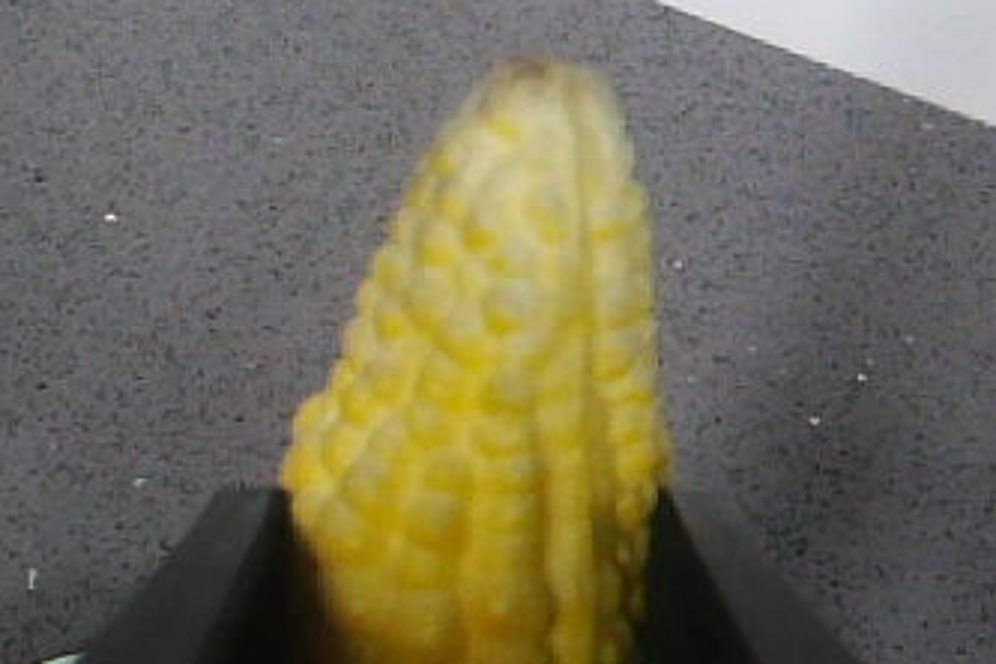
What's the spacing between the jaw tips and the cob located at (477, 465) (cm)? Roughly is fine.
2
